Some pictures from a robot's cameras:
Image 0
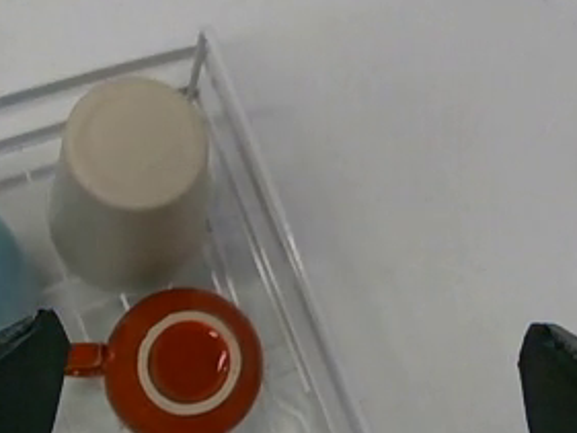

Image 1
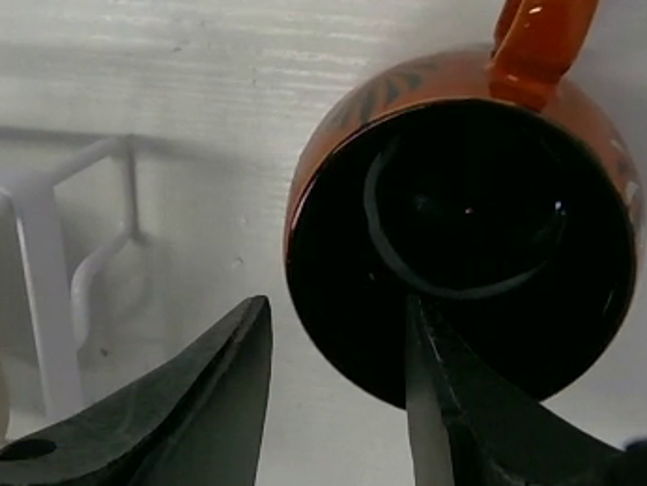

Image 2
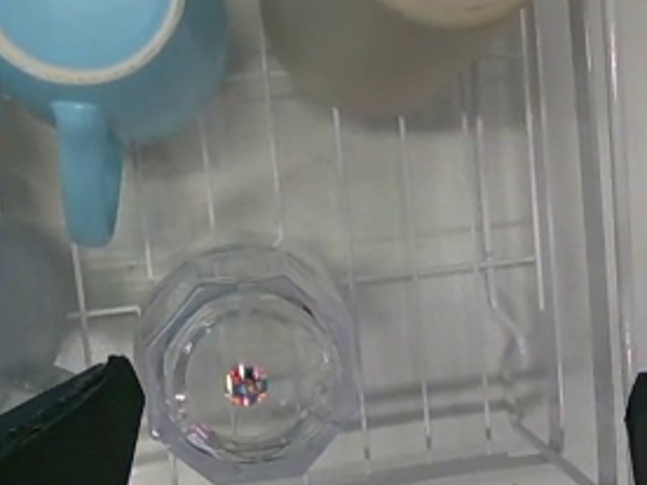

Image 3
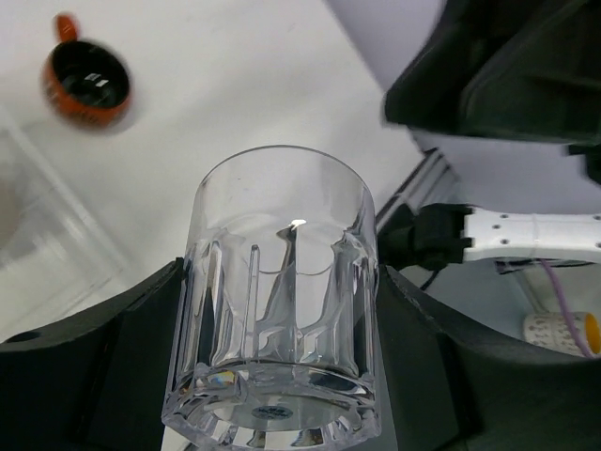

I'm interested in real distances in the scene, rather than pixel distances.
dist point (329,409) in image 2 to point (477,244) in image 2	16 cm
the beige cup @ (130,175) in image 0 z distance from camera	34 cm
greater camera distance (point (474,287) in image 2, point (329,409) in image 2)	point (474,287) in image 2
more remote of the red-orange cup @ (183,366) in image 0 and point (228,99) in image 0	point (228,99) in image 0
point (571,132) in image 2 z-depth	42 cm
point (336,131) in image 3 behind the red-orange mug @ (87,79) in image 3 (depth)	23 cm
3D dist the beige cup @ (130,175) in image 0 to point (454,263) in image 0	28 cm
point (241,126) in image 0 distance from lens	54 cm
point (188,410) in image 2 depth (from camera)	28 cm
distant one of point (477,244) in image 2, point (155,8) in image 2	point (477,244) in image 2
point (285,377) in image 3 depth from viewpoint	9 cm
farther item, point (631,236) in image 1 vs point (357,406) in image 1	point (357,406) in image 1
